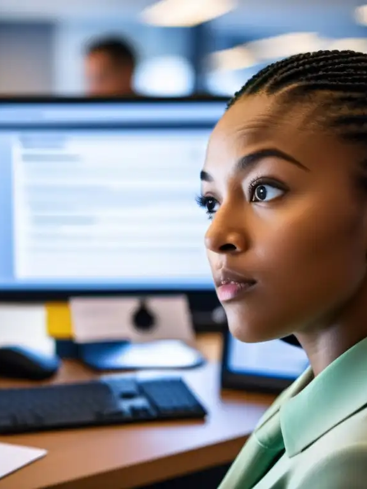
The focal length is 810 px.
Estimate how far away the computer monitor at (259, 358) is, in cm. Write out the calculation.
Edges: (221, 361), (308, 361)
Real span ~ 12.7 cm
Apparent span = 308 - 221 = 87 px
Distance from the camera = focal length * real span / apparent span = 810 * 12.7 / 87 = 118.2 cm
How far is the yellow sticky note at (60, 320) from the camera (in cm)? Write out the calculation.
Edges: (59, 301), (59, 339)
Real span ~ 6.5 cm
Apparent span = 339 - 301 = 38 px
Distance from the camera = focal length * real span / apparent span = 810 * 6.5 / 38 = 138.6 cm
